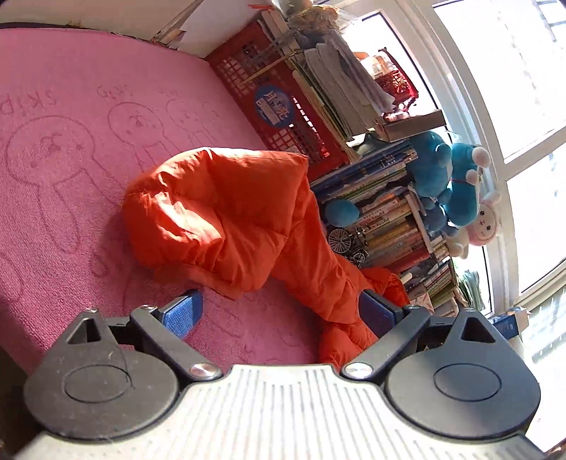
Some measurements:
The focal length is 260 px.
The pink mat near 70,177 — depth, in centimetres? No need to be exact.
around 12 cm
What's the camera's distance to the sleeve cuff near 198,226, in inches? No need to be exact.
around 6 in
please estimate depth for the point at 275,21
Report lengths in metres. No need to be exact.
around 0.41 m
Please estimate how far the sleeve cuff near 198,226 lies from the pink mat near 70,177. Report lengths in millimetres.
around 92 mm
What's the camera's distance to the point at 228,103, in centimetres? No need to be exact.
around 46 cm
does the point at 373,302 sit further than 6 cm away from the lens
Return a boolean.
true
